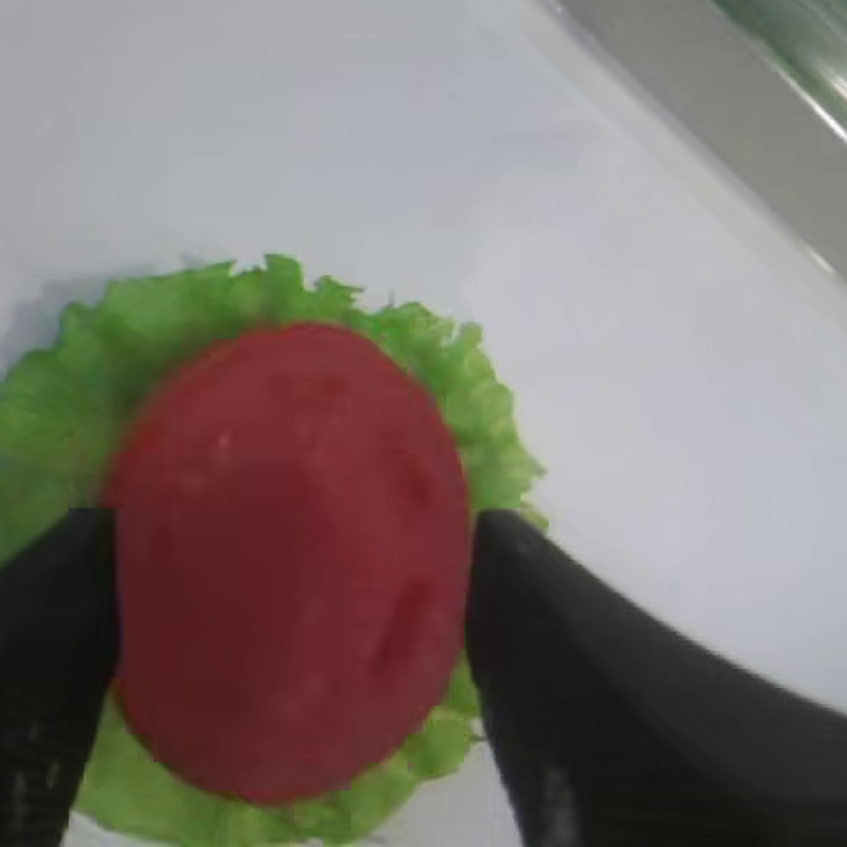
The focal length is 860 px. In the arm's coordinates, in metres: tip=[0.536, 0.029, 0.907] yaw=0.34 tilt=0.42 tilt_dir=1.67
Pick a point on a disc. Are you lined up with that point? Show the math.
Disc: pixel (284, 563)
Spot straight below the gripper: (295, 570)
Error right in the picture ≈ -0.002 m
Error up in the picture ≈ 0.001 m
Picture right, in the arm's axes = (cos(yaw), sin(yaw)) = (cos(0.34), sin(0.34)) = (0.943, 0.333)
Picture up, in the arm's axes = (-sin(yaw), cos(yaw)) = (-0.333, 0.943)
Move = error right × picture right + error up × picture up = -0.002 × (0.943, 0.333) + 0.001 × (-0.333, 0.943) = (-0.002, 0.000) m
Goal = tip + move = (0.536, 0.029) + (-0.002, 0.000) = (0.534, 0.029) m
Distance to move = √((-0.002)² + 0.000²) = 0.002 m
Lined up (within 0.02 m)? 0.002 < 0.02, so yes
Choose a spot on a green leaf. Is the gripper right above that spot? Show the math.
Green leaf: pixel (22, 459)
Spot straight below the gripper: (295, 570)
Error right in the picture ≈ -0.047 m
Error up in the picture ≈ 0.014 m
Picture right, in the arm's axes = (cos(yaw), sin(yaw)) = (cos(0.34), sin(0.34)) = (0.943, 0.333)
Picture up, in the arm's axes = (-sin(yaw), cos(yaw)) = (-0.333, 0.943)
Move = error right × picture right + error up × picture up = -0.047 × (0.943, 0.333) + 0.014 × (-0.333, 0.943) = (-0.049, -0.002) m
Goal = tip + move = (0.536, 0.029) + (-0.049, -0.002) = (0.487, 0.027) m
Distance to move = √((-0.049)² + (-0.002)²) = 0.049 m
Lined up (within 0.02 m)? 0.049 ≥ 0.02, so no
